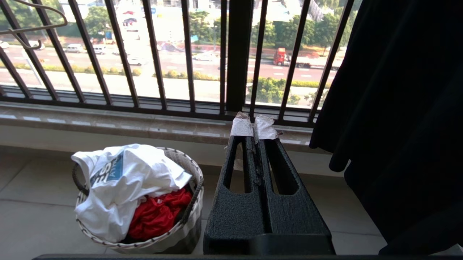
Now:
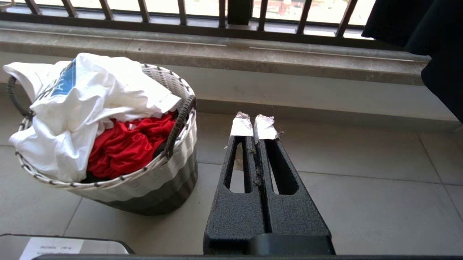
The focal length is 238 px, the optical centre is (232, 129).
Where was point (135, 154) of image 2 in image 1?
[162, 222]
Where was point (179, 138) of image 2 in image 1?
[192, 209]
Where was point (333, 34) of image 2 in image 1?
[306, 120]
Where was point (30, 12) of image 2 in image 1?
[78, 101]
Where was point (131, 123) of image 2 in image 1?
[158, 198]
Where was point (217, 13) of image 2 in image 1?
[218, 101]
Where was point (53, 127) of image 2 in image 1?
[106, 202]
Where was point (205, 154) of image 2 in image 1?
[207, 211]
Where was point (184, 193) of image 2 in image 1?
[191, 247]
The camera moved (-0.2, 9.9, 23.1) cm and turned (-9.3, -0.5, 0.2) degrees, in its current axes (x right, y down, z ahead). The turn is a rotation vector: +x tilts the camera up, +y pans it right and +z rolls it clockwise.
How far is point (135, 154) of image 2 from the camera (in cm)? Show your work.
Match in image 1: (162, 222)
Lens distortion: small
With the camera's turn undone = (162, 222) rotated by (9.3, 0.5, -0.2) degrees = (168, 180)
Parallax in x = 168 − 135 = 33 px
Pixels from centre = 168 − 232 = -64 px
Depth = (focal length × move right − pixels from centre × move ahead) ÷ parallax = (238 × (-0.2) − (-64) × 23.1) ÷ 33 = (-47.6 − (-1478.4)) ÷ 33 = 1430.8 ÷ 33 = 43.4 cm
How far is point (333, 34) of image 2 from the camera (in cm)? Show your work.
Match in image 1: (306, 120)
Lens distortion: small
With the camera's turn undone = (306, 120) rotated by (9.3, 0.5, -0.2) degrees = (310, 80)
Parallax in y = 80 − 34 = 46 px
Pixels from centre = 80 − 129 = -49 px
Depth = (focal length × move down − pixels from centre × move ahead) ÷ parallax = (238 × 9.9 − (-49) × 23.1) ÷ 46 = (2356.2 − (-1131.9)) ÷ 46 = 3488.1 ÷ 46 = 75.8 cm
